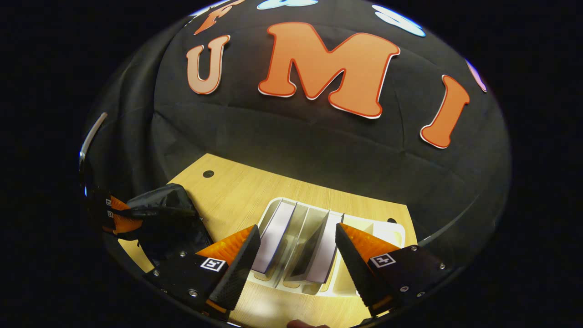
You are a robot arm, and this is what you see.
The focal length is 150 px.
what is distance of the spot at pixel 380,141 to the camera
Roughly 39 centimeters from the viewpoint.

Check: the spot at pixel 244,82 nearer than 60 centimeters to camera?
Yes.

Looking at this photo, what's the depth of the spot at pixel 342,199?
Somewhere near 57 centimeters.

